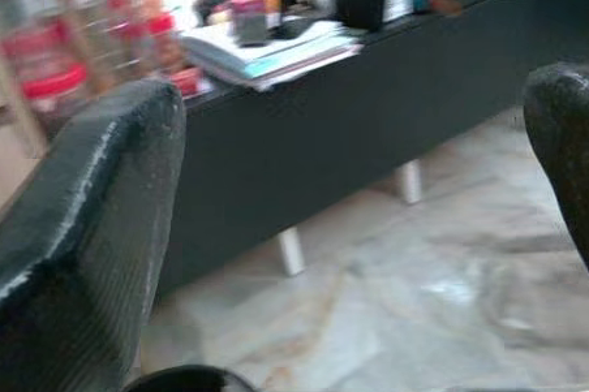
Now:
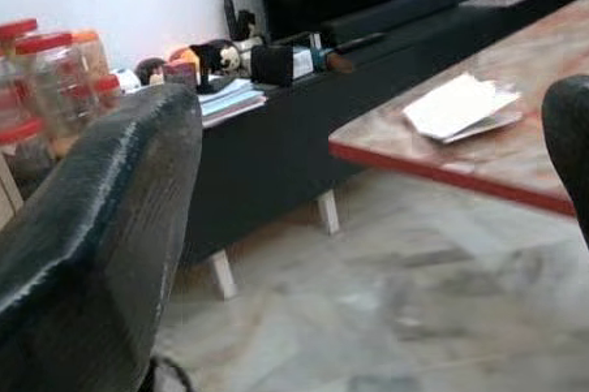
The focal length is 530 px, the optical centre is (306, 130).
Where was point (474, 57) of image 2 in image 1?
out of view
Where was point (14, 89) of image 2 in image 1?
[52, 27]
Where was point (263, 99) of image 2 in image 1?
[354, 48]
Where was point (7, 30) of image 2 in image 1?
out of view
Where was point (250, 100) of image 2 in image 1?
[338, 49]
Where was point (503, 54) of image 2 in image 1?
out of view
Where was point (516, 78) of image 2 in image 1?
out of view
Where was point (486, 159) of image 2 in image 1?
out of view
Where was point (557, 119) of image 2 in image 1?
on the gripper
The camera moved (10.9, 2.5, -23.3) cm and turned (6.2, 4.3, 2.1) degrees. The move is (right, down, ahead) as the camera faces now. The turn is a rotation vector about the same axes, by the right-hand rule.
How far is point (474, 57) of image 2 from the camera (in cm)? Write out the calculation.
Match in image 1: out of view, so can't triangulate
Estimated depth ≈ 74.3 cm
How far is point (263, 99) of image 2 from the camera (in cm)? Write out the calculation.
Match in image 1: (354, 48)
Lens distortion: small
Without the rotation = (354, 48) rotated by (-6.2, -4.3, -2.1) degrees = (312, 105)
Disparity in x = 312 - 263 = 49 px
Pixels from centre = 312 - 306 = 6 px
Depth = (focal length * move right - pixels from centre * move ahead) / disparity = (530 * 10.9 - 6 * (-23.3)) / 49 = (5777 - (-139.8)) / 49 = 5916.8 / 49 = 120.8 cm
